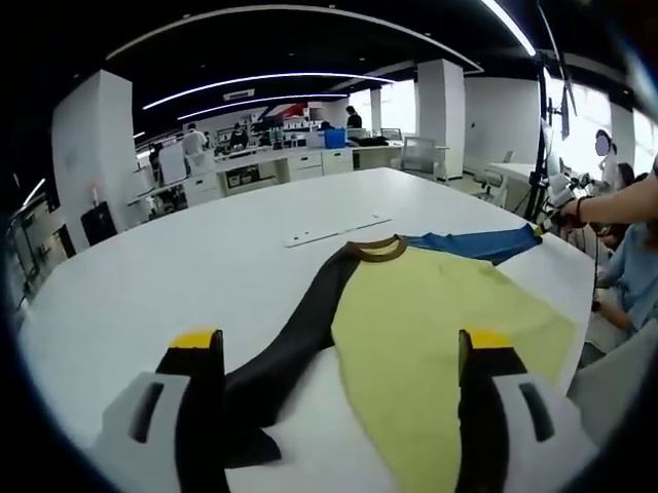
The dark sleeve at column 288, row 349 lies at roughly 230 mm from the camera.
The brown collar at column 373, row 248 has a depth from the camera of 440 mm.
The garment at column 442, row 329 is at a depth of 256 mm.
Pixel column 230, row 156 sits 3785 mm from the camera.
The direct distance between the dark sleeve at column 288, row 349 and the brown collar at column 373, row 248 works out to 273 mm.
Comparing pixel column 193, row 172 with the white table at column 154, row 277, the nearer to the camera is the white table at column 154, row 277.
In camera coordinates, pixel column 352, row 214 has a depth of 625 mm.
